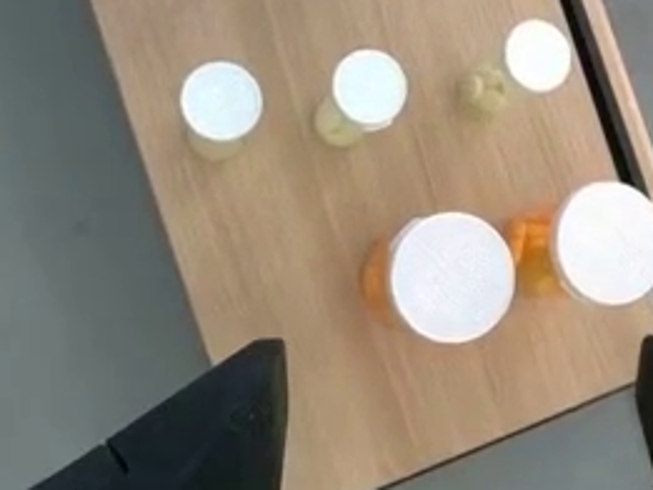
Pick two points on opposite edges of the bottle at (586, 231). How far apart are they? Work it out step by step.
Real span ≈ 4.2 cm
Opposite edges: (586, 186), (586, 301)
Apparent span = 301 - 186 = 115 px
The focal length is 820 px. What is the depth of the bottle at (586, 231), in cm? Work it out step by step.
Depth = focal length * real span / apparent span = 820 * 4.2 / 115 = 29.9 cm
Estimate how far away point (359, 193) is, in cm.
34.2
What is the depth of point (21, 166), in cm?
35.0
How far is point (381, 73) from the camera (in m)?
0.278
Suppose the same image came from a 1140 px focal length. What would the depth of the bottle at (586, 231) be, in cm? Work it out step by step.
Depth = focal length * real span / apparent span = 1140 * 4.2 / 115 = 41.6 cm
